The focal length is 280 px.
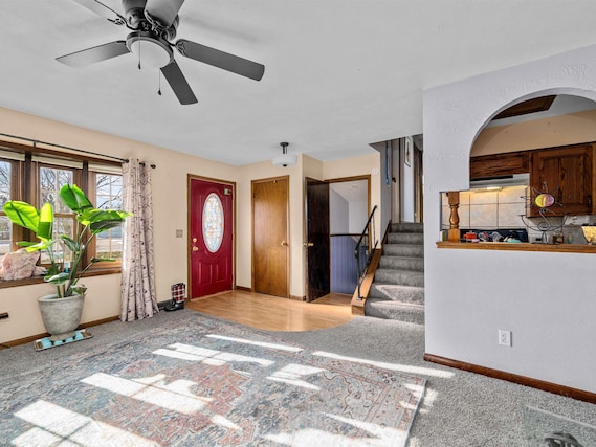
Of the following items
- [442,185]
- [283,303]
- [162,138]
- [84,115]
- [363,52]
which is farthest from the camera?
[283,303]

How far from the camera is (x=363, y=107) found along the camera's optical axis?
298cm

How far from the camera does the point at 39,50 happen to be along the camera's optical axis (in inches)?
78.7

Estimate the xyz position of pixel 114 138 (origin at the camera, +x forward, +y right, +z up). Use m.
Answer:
(3.81, -2.52, 1.17)

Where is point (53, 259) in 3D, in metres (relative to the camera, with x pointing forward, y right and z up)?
(3.31, -2.93, -0.43)

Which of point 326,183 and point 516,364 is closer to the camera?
point 516,364

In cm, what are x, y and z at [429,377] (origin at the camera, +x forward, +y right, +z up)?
(230, 108, -126)

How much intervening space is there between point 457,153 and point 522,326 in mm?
1480

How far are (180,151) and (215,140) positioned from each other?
900 mm

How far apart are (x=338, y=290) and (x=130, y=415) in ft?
13.4

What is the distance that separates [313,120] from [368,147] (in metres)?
1.42

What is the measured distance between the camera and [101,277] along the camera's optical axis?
367cm

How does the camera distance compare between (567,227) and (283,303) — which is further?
(283,303)

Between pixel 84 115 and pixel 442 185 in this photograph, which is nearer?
pixel 442 185

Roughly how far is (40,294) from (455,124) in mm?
4700

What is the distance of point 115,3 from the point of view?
5.24 ft

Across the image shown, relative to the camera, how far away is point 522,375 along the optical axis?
7.17 ft

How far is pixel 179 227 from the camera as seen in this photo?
4.61m

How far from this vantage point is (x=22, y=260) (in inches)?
119

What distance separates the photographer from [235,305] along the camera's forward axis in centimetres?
451

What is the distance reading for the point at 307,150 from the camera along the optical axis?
15.1 ft

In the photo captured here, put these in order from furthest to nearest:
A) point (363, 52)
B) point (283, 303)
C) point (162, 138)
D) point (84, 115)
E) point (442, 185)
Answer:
point (283, 303)
point (162, 138)
point (84, 115)
point (442, 185)
point (363, 52)

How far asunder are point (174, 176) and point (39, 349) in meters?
2.76
